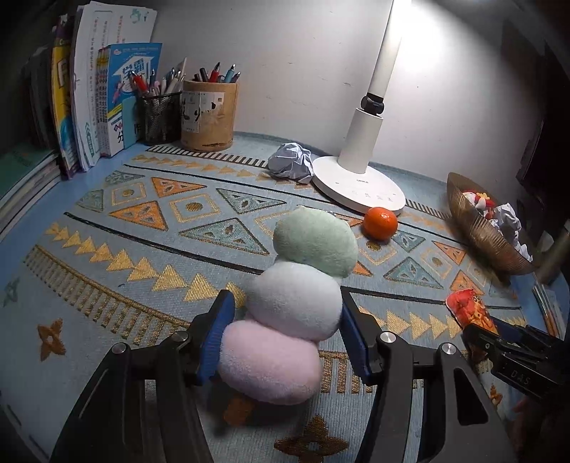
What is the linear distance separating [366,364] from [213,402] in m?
0.092

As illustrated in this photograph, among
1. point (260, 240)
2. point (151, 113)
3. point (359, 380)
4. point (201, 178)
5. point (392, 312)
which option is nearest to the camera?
point (359, 380)

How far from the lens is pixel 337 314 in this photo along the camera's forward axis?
10.0 cm

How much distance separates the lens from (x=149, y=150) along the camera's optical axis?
1.031 ft

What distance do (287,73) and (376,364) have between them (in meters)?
0.413

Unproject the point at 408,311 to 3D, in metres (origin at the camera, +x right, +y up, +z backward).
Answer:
(0.115, -0.067, -0.169)

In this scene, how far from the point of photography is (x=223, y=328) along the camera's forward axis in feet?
0.317

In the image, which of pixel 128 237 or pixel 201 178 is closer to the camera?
pixel 128 237

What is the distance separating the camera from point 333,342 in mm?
140

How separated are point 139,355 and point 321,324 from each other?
81mm

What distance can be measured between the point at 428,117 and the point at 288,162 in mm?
304

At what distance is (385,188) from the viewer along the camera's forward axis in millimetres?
309

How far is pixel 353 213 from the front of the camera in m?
0.268

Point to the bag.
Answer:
(470,306)

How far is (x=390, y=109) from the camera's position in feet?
1.035

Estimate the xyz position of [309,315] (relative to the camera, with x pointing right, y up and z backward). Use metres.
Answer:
(0.012, -0.036, -0.095)

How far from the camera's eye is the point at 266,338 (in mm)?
89

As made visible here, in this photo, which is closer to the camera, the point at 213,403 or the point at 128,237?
the point at 213,403
